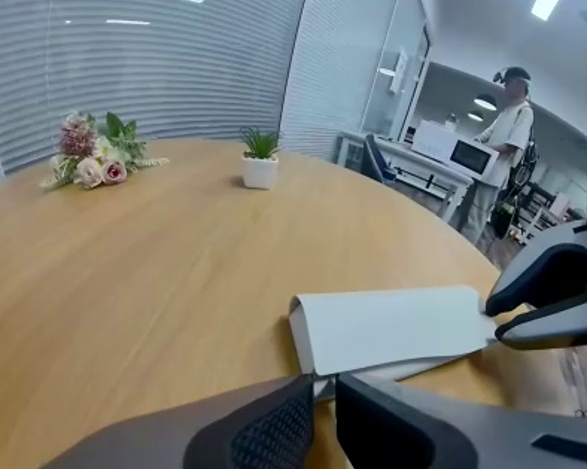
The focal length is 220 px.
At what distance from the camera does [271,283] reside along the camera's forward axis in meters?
0.19

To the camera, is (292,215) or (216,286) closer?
(216,286)

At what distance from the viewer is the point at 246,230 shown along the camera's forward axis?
256 millimetres

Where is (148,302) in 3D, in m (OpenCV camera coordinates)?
(-0.113, 0.049, 0.155)

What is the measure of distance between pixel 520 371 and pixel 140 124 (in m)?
0.94

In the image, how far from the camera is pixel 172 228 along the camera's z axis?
0.789 feet

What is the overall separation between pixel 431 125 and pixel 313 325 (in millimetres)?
1919

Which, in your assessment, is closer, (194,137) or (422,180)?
(194,137)

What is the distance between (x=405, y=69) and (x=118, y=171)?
2962 millimetres

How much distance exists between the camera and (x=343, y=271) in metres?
0.22

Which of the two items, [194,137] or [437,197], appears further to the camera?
[437,197]

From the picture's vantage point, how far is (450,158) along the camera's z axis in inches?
57.43

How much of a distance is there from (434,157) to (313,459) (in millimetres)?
1950

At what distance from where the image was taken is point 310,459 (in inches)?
3.21

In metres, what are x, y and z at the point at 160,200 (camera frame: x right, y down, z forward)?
(-0.182, -0.050, 0.292)

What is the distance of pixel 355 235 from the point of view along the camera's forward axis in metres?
0.28

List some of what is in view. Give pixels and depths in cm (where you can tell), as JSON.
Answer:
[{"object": "person", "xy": [507, 128]}, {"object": "case", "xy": [389, 325], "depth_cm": 13.2}]

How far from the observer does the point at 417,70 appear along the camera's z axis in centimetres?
250.9
